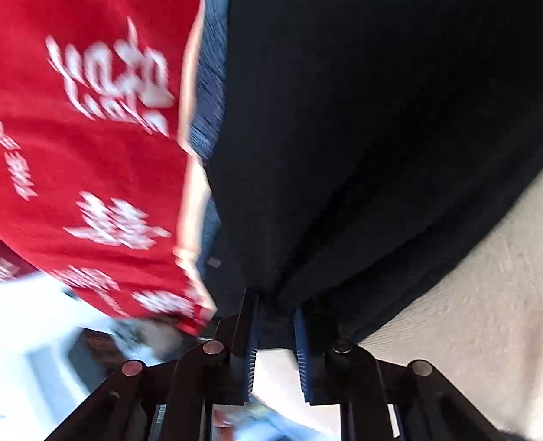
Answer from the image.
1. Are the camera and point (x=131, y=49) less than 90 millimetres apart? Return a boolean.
False
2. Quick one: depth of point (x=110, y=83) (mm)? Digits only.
217
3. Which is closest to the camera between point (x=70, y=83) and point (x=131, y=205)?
point (x=70, y=83)
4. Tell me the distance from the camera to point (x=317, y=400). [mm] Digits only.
64
